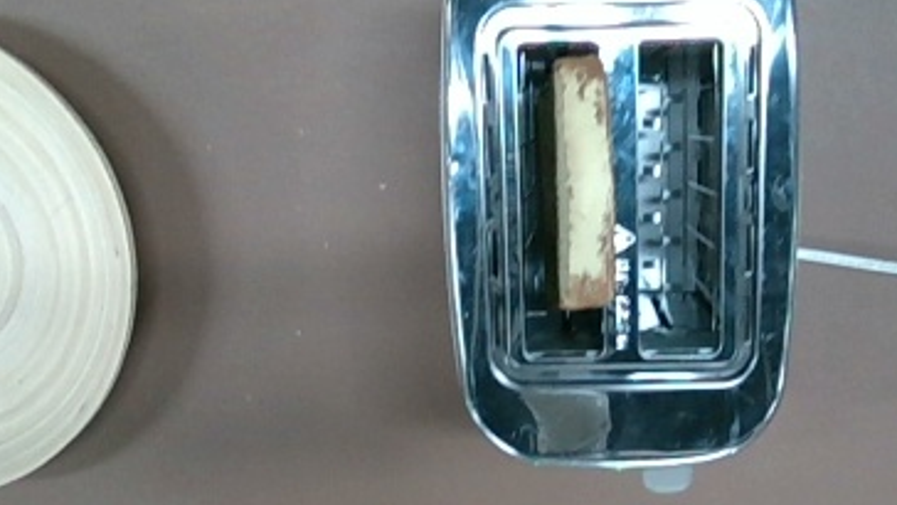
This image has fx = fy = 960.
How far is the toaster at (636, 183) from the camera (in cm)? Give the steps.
Real size ≈ 15.5 cm
Endpoints: (442, 191), (796, 177)
Size in pixels = sqrt((796 - 442)^2 + (191 - 177)^2) = 354 px
Depth = focal length * real size / size in pixels = 960 * 15.5 / 354 = 42.0 cm
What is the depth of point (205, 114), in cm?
59.2
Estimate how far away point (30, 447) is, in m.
0.607
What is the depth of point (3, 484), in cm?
61.1
